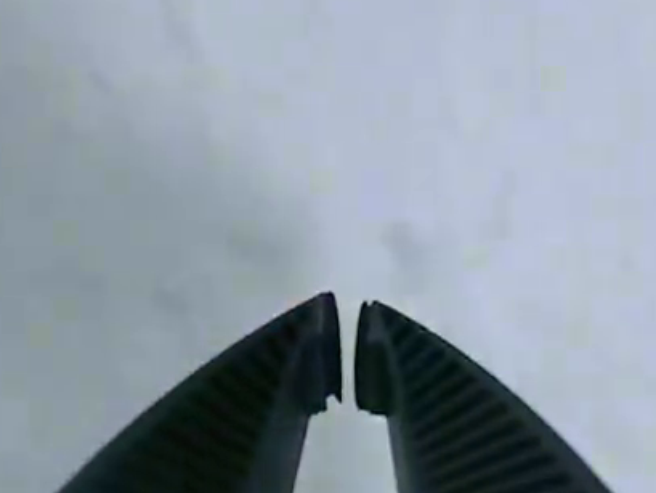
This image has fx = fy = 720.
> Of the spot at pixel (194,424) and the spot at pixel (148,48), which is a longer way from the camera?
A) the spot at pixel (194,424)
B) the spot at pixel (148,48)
B)
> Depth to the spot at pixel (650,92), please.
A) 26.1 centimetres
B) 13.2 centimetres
B)
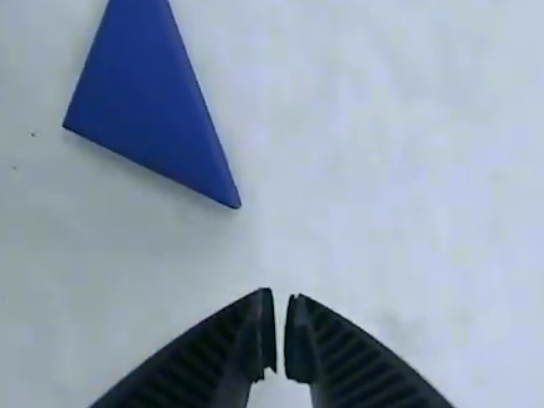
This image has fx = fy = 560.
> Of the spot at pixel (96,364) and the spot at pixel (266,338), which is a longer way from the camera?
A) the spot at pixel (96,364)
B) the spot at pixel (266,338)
A)
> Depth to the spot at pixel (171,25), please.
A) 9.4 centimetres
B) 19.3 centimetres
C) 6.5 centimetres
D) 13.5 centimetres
D)
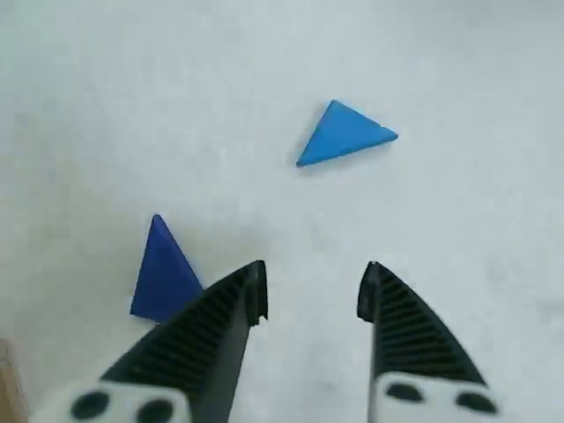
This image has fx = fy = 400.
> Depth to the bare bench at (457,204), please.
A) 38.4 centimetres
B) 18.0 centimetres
B)
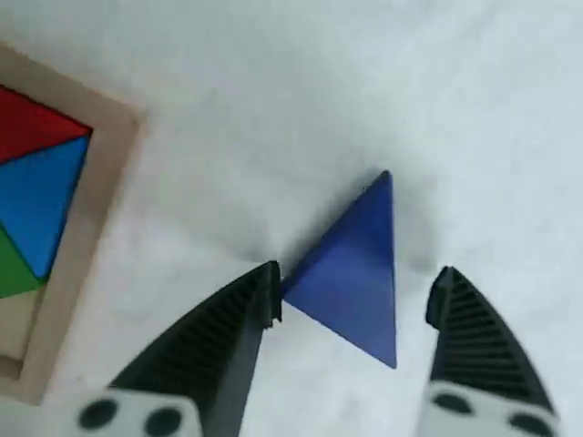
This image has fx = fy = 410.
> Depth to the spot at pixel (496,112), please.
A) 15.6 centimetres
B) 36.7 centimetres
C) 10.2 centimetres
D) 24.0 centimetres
C)
